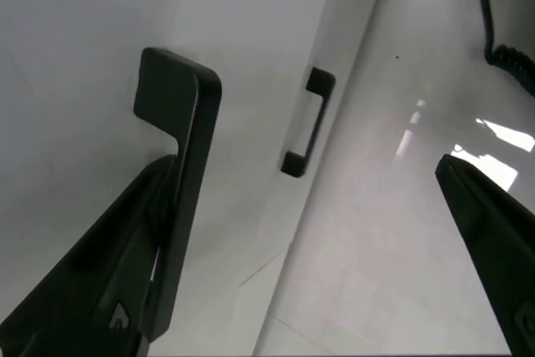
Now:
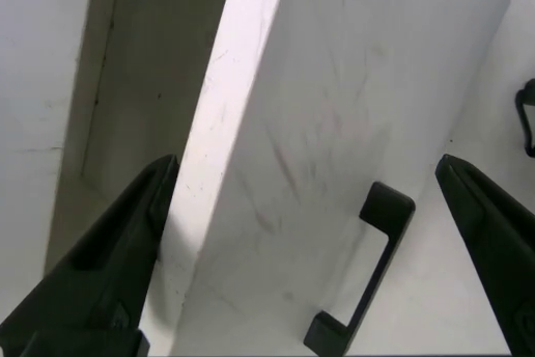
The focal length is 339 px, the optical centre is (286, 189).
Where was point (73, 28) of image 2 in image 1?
out of view
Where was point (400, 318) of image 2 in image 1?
[350, 261]
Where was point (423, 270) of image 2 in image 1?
[371, 208]
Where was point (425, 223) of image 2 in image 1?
[371, 156]
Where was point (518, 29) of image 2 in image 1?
out of view
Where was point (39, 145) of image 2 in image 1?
out of view
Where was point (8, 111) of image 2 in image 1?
out of view
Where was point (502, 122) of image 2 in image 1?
[453, 27]
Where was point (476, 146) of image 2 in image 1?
[424, 59]
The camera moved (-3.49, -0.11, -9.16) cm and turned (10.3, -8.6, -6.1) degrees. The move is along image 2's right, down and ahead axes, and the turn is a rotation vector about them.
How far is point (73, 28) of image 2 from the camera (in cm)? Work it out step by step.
In image 1: out of view, so can't triangulate
Depth ≈ 11.8 cm
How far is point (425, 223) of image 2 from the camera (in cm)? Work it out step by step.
In image 1: (371, 156)
Lens distortion: small
Without the rotation = (371, 156) rotated by (-10.3, 8.6, 6.1) degrees = (428, 230)
Parallax in y = 230 − 223 = 7 px, too small to triangulate
Depth ≈ 54.2 cm
